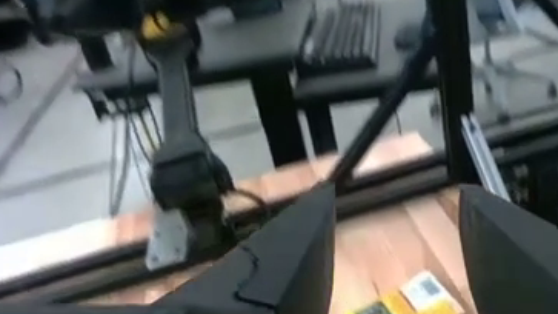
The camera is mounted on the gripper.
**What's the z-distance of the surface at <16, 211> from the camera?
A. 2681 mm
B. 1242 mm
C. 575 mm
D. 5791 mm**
A.

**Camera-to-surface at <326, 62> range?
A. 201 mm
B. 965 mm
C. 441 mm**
B.

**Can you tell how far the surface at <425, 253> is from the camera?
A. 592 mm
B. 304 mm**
A.

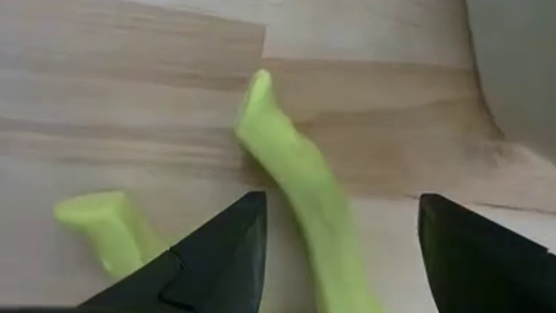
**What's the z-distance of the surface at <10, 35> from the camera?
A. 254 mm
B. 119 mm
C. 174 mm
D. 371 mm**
B.

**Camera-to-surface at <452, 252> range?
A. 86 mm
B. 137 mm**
A.

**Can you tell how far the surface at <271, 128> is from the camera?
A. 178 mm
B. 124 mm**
B.

